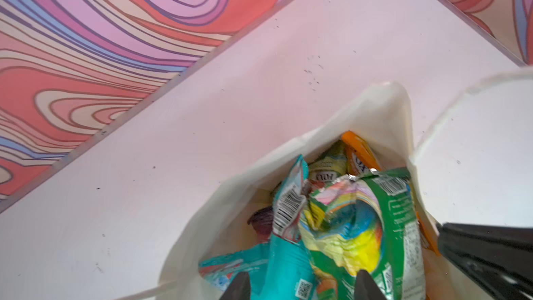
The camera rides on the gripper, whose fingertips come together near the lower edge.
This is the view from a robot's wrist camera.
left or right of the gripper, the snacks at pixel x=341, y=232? Right.
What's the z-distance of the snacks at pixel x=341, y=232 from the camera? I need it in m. 0.148 m.
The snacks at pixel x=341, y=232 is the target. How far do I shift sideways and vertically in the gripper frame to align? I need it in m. Right 0.028 m, down 0.020 m.
